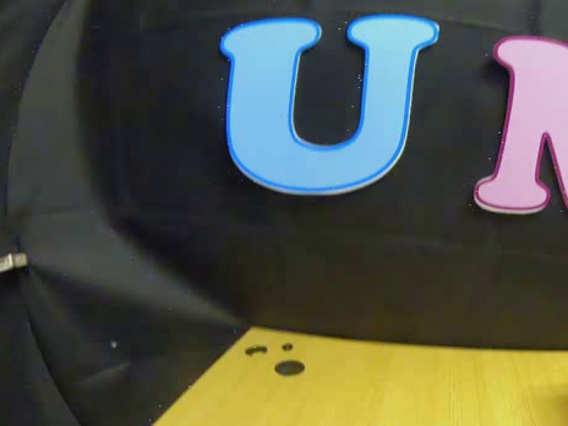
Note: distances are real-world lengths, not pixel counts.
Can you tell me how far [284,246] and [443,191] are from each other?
0.940 feet

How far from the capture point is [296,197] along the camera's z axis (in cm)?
64.0

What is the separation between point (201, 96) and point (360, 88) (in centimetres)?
28.0

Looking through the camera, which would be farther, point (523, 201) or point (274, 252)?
point (274, 252)

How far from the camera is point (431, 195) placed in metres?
0.557

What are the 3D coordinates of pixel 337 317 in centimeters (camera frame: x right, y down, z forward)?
(9.2, 21.6, 69.6)

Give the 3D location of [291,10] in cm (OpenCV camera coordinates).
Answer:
(-2.9, -36.9, 57.3)

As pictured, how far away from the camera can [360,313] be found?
2.212 feet

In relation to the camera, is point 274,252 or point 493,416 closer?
point 493,416

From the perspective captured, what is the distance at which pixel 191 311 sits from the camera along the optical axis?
0.789 meters

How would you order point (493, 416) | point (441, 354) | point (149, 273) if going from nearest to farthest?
point (493, 416) < point (441, 354) < point (149, 273)

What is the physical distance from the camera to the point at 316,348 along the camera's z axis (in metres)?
0.718

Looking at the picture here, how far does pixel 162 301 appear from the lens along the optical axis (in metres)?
0.786

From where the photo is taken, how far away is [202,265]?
751 mm

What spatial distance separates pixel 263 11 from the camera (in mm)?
591

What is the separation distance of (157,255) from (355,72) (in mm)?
527

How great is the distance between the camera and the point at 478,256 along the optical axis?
55.3cm

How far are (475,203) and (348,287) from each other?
0.890ft

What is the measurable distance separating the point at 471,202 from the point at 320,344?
427 millimetres

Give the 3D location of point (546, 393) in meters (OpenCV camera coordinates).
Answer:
(0.392, 0.329, 0.452)

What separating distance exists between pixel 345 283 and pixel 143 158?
47.4cm

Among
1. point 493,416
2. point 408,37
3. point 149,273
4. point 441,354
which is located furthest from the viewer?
point 149,273

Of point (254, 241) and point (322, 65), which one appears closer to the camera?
point (322, 65)
